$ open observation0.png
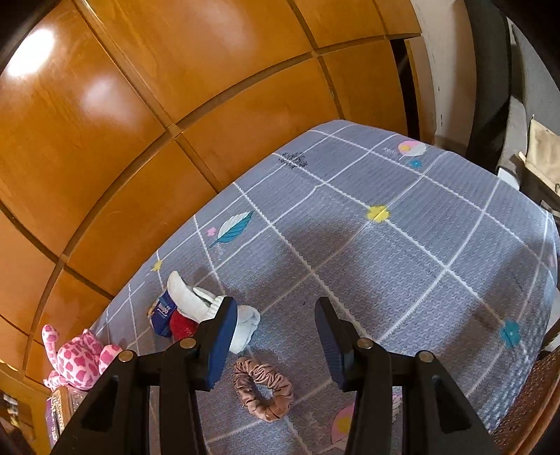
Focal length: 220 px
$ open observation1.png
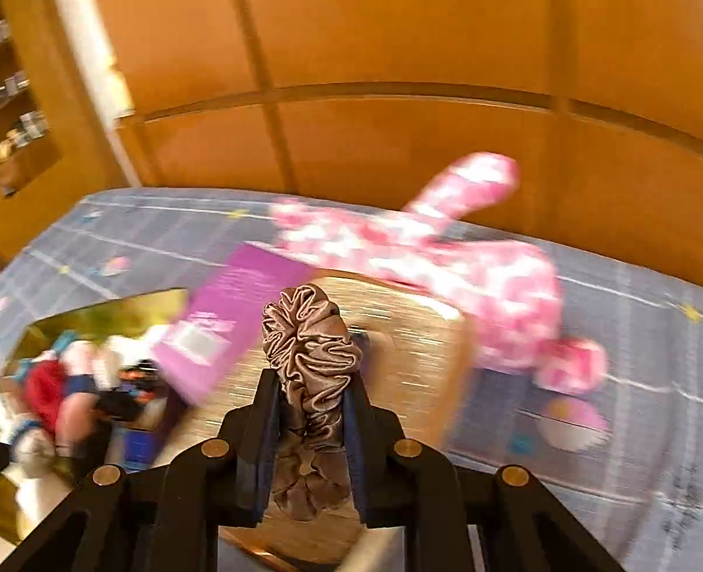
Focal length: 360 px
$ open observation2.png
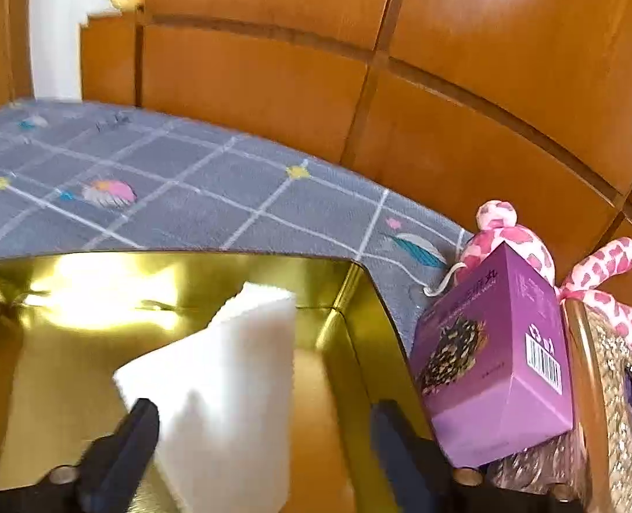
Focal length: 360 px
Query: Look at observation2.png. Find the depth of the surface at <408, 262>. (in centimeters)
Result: Approximately 34.4 centimeters.
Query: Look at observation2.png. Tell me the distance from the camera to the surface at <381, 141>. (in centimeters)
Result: Somewhere near 46.2 centimeters.
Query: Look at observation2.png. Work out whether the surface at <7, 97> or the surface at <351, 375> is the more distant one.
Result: The surface at <7, 97>, it's more distant.
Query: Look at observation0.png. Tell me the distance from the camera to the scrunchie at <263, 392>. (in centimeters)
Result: I'd estimate 17.4 centimeters.
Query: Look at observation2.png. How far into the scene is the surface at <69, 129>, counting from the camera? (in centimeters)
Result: Approximately 43.3 centimeters.
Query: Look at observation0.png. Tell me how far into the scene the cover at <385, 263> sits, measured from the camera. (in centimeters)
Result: Roughly 20.1 centimeters.
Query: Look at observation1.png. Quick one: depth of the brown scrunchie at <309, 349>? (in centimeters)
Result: It's about 11.0 centimeters away.
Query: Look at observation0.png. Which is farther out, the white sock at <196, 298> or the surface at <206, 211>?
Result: The surface at <206, 211> is the more distant one.
